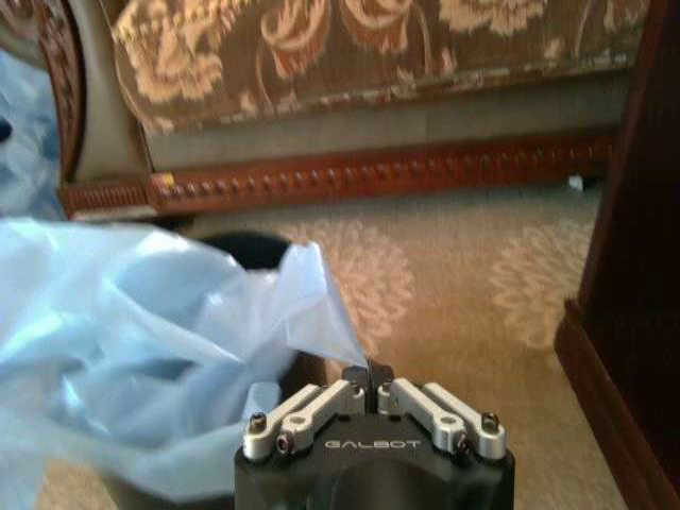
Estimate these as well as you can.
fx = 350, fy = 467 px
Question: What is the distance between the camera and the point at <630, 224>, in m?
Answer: 0.419 metres.

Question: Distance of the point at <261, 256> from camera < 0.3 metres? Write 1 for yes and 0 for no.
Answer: 0

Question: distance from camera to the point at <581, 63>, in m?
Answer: 0.628 metres.

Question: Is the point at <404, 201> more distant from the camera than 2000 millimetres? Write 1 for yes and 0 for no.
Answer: 0

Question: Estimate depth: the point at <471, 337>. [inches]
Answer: 23.9 inches.

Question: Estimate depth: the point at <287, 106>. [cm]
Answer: 70.1 centimetres.

